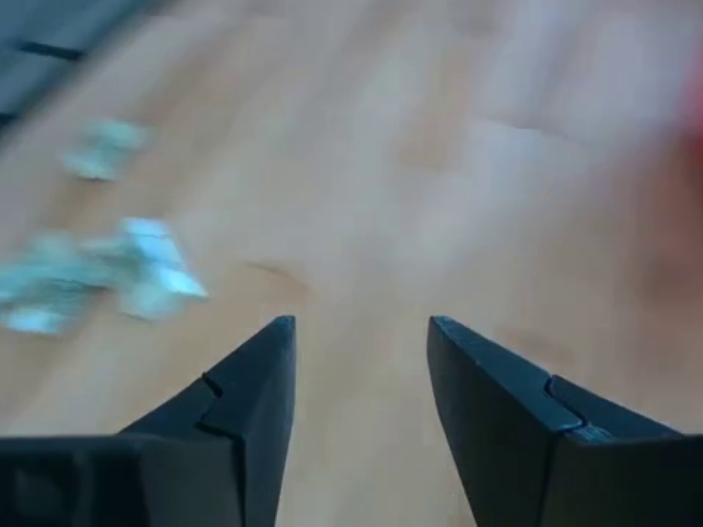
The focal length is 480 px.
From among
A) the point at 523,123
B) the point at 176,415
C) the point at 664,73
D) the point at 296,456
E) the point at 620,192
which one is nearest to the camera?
the point at 176,415

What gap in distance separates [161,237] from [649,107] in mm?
287

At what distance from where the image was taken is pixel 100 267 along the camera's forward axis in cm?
22.5

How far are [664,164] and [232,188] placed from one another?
232mm

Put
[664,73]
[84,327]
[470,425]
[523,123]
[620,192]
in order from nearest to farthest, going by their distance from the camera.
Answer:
[470,425] < [84,327] < [620,192] < [523,123] < [664,73]

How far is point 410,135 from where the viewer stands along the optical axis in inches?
10.98

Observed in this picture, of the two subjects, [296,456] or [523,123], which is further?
[523,123]

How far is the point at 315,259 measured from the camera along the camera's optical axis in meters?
0.232

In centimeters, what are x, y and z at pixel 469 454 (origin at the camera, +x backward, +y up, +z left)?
(-8.6, -3.4, -2.1)

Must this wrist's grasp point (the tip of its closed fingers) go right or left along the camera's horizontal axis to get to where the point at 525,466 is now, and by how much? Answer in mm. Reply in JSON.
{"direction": "right", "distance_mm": 20}

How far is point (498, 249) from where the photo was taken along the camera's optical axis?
0.233 m

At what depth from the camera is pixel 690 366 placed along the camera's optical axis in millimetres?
199

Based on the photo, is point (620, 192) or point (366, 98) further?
point (366, 98)

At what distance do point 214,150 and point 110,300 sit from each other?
0.107m

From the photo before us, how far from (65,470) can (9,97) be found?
369 millimetres

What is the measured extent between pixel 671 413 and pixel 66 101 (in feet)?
1.222

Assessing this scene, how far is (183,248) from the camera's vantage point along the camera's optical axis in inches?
9.33

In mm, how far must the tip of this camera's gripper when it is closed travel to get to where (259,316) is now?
115

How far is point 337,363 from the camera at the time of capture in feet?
0.664

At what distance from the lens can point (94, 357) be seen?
205 millimetres

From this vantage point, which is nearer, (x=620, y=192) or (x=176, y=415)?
(x=176, y=415)

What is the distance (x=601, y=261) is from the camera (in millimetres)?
228

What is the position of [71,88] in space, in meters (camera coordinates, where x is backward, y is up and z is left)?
(-0.314, 0.120, 0.192)

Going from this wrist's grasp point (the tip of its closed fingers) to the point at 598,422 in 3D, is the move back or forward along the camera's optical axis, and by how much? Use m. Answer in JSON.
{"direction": "back", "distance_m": 0.046}

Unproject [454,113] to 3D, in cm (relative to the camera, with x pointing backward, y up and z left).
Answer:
(-28.9, 9.0, -6.1)

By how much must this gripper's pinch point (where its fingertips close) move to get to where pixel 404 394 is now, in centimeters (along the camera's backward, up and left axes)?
(-8.5, -3.5, -1.7)

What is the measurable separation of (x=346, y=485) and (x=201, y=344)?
0.085 m
